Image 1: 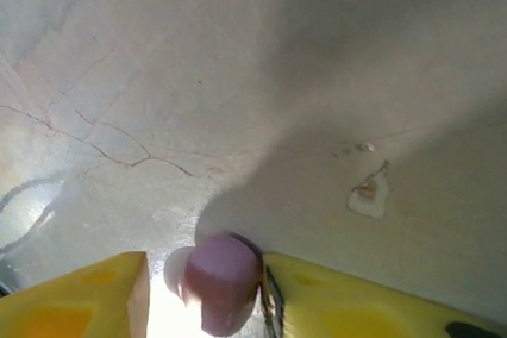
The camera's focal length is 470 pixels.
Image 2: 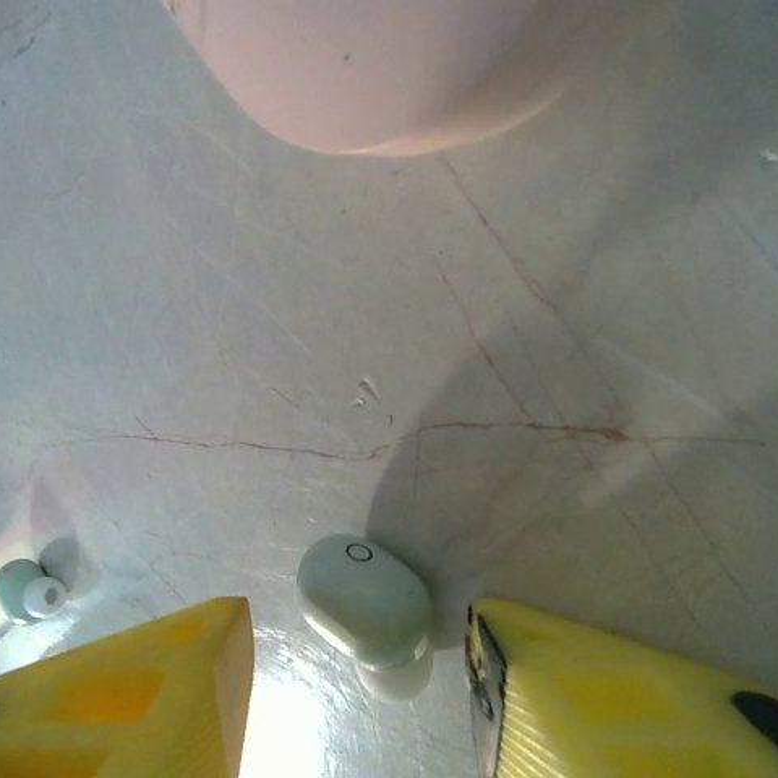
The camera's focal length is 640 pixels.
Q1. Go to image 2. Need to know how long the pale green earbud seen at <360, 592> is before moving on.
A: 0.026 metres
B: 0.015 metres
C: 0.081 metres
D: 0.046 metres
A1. A

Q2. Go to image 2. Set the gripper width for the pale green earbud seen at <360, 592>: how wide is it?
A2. 0.016 metres

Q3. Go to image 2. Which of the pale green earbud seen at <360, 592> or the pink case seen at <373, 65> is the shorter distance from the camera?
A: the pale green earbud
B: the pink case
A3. B

